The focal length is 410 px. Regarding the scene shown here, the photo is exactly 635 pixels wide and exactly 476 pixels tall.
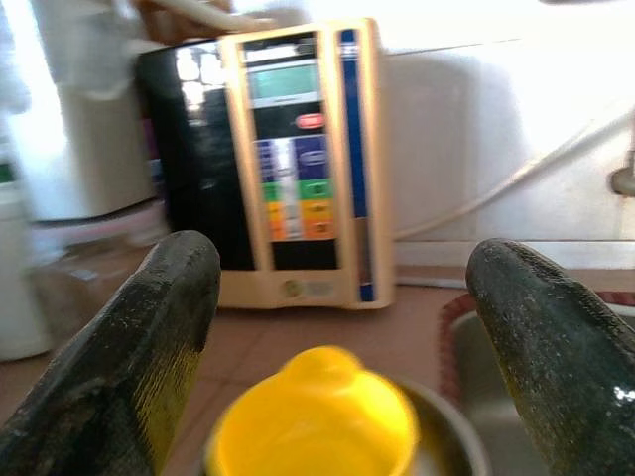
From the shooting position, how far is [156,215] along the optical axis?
0.382 m

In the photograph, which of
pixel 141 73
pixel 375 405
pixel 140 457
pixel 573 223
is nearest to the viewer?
pixel 140 457

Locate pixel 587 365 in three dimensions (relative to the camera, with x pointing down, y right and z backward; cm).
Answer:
(2.0, 4.2, -6.1)

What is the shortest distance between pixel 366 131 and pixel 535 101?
0.808 ft

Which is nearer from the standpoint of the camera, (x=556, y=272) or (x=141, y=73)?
(x=556, y=272)

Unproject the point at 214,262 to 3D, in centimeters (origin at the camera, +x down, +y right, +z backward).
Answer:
(0.6, -2.5, -9.5)

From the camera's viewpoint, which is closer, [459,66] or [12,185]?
[12,185]

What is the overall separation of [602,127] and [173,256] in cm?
52.9

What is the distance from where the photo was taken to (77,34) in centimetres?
33.9

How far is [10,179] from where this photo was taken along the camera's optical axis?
37.2 cm

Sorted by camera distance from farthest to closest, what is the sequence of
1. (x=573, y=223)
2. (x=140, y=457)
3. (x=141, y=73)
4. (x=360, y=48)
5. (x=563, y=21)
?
(x=573, y=223) → (x=563, y=21) → (x=141, y=73) → (x=360, y=48) → (x=140, y=457)

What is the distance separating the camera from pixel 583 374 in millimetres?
61

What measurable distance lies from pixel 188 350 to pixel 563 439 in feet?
0.225

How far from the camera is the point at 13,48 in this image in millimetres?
314

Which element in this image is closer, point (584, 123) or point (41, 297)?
point (41, 297)

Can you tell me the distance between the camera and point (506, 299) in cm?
8.4

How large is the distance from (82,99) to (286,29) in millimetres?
184

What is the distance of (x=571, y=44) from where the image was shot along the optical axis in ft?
1.446

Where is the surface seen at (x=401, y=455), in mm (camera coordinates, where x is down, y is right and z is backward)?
(108, 40, -194)

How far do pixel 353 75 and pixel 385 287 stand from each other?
0.666 ft

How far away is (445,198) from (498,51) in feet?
0.597

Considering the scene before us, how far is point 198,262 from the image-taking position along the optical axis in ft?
0.278

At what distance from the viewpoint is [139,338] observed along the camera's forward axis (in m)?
0.061
